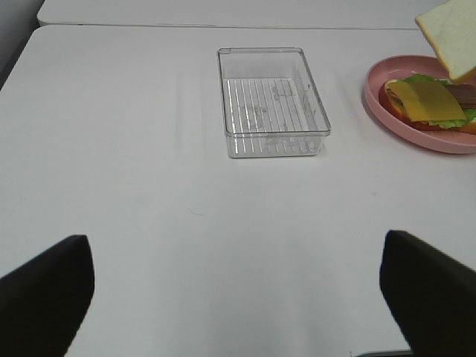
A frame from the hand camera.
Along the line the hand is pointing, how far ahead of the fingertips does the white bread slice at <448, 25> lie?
roughly 362 mm
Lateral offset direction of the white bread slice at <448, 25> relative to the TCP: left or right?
right
